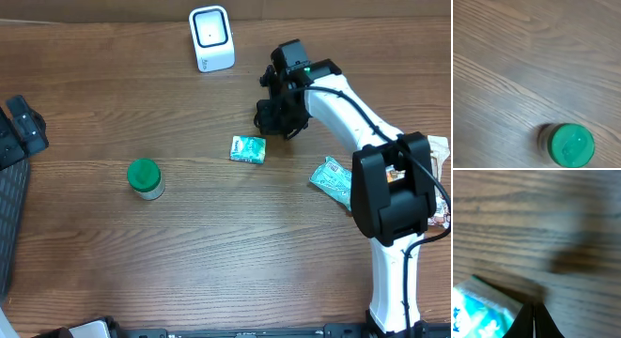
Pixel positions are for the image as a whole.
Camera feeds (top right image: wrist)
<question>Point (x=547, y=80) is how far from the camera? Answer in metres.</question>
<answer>Roughly 0.498 m from the viewpoint.</answer>
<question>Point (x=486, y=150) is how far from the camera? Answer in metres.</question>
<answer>Roughly 0.453 m from the viewpoint.</answer>
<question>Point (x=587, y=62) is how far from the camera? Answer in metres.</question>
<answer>Roughly 0.522 m from the viewpoint.</answer>
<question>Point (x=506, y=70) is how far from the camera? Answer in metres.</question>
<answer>Roughly 0.483 m from the viewpoint.</answer>
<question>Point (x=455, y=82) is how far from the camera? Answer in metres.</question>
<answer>Roughly 0.458 m from the viewpoint.</answer>
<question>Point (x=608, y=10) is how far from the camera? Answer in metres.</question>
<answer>Roughly 0.549 m from the viewpoint.</answer>
